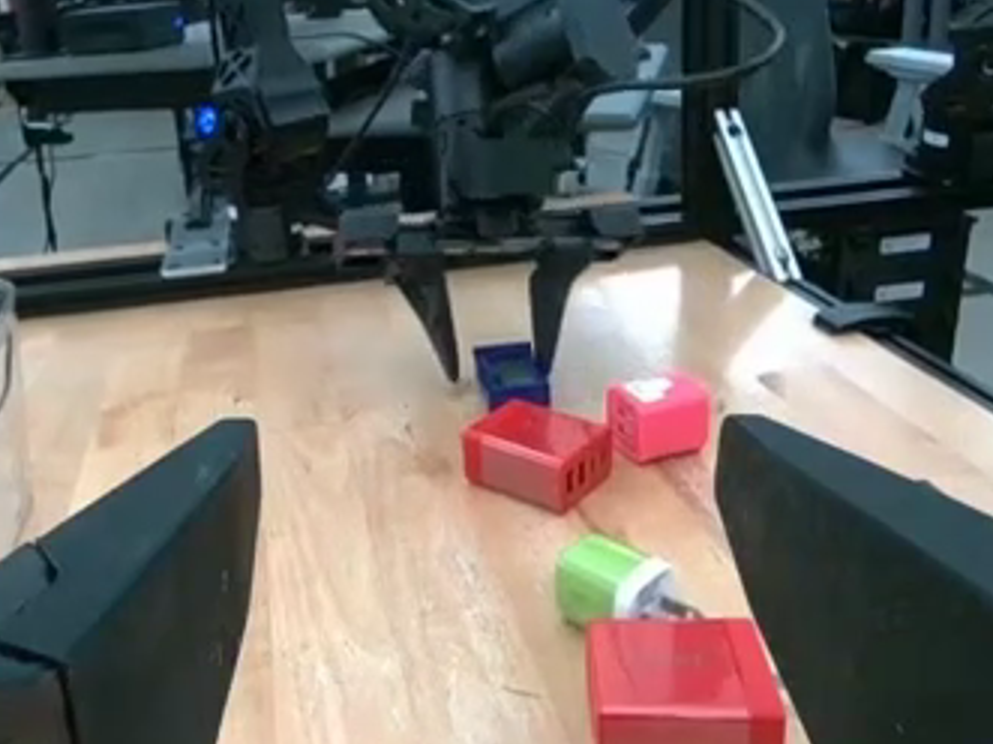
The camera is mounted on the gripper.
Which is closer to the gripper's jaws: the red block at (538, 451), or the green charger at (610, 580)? the green charger
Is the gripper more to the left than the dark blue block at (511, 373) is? yes
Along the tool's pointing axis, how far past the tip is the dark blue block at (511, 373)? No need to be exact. about 402 millimeters
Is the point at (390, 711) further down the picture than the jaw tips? yes
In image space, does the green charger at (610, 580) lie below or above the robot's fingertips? below
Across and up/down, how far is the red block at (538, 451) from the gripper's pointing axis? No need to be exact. right 53 millimeters / down 167 millimeters
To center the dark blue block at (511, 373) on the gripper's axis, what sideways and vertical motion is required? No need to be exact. right 54 millimeters / down 181 millimeters
